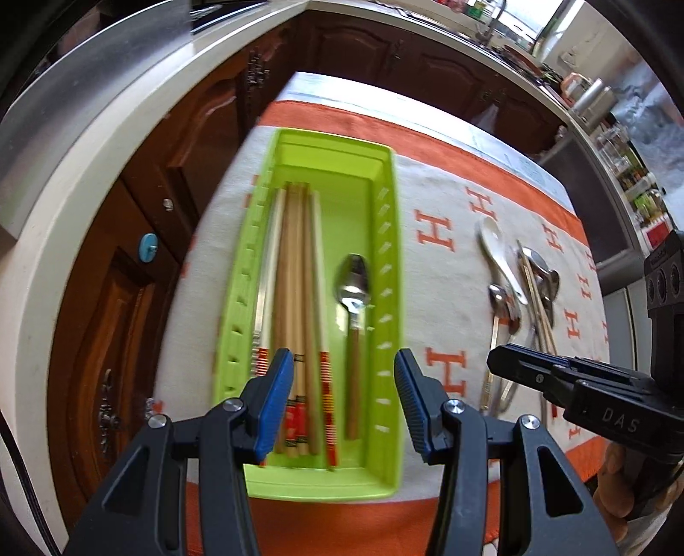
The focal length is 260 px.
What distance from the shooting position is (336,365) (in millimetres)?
199

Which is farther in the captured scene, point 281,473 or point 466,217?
point 466,217

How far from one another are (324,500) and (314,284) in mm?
160

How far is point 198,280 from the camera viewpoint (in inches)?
7.83

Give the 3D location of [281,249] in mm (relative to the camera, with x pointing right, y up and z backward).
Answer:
(-50, 35, -216)

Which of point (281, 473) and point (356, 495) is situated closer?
point (356, 495)

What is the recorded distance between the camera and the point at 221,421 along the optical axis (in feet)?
0.22

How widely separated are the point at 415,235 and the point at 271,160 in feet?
0.53

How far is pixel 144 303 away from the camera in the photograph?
281 millimetres

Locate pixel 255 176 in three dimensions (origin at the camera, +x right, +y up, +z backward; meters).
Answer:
(-0.087, 0.117, -0.244)

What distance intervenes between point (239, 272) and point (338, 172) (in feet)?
0.53

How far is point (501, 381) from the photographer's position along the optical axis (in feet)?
0.74

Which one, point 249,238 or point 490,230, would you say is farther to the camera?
point 490,230

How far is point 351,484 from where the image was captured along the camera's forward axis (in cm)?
14.5

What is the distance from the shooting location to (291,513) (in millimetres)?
150

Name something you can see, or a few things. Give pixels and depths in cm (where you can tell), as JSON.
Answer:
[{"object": "white countertop", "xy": [38, 265]}, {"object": "wood-handled metal spoon", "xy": [352, 282], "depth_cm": 21.0}, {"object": "white ceramic spoon", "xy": [496, 248], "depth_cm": 27.9}, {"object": "lime-green tray", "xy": [388, 265], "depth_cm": 20.6}, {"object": "beige cloth", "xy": [427, 192], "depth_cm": 28.8}]

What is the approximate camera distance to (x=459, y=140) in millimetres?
364

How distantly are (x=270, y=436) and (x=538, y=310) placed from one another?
327 mm
